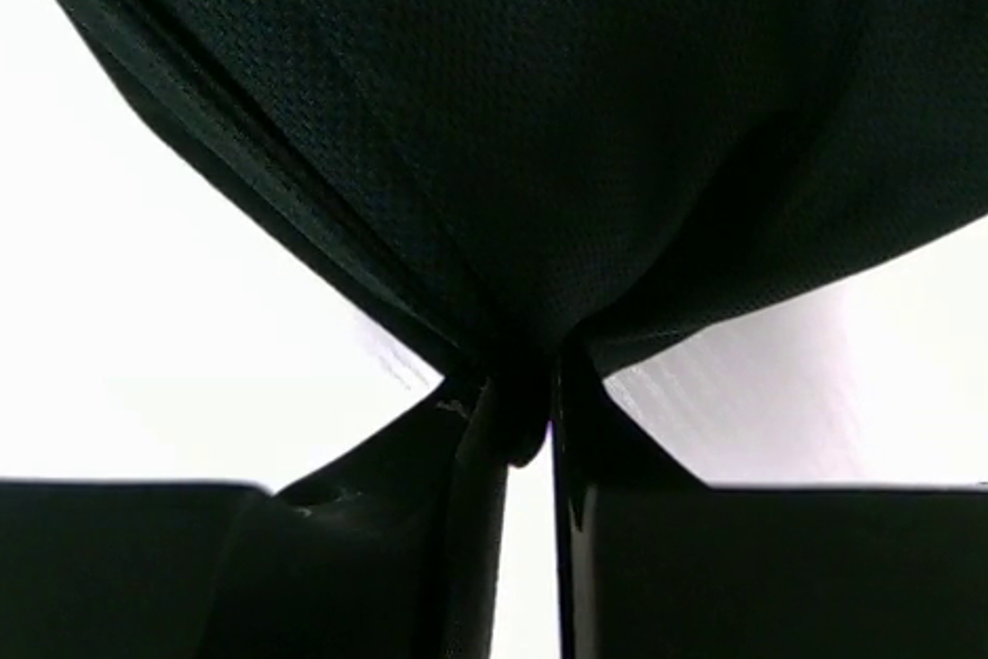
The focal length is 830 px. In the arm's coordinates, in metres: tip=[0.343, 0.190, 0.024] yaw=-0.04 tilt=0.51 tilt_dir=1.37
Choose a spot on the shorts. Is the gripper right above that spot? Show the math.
Shorts: at (588, 11)
Where the gripper would land: (528, 311)
Error right in the image: about 0.009 m
Error up in the image: about 0.059 m
Image right, in the arm's axes = (cos(yaw), sin(yaw)) = (cos(-0.04), sin(-0.04)) = (0.999, -0.040)
Image up, in the arm's axes = (-sin(yaw), cos(yaw)) = (0.040, 0.999)
Move = error right * image right + error up * image up = 0.009 * (0.999, -0.040) + 0.059 * (0.040, 0.999) = (0.011, 0.059) m
Target = tip + move = (0.343, 0.190) + (0.011, 0.059) = (0.354, 0.249) m
Length of the move = sqrt(0.011^2 + 0.059^2) = 0.060 m
Lined up (within 0.02 m)? 0.060 >= 0.02, so no
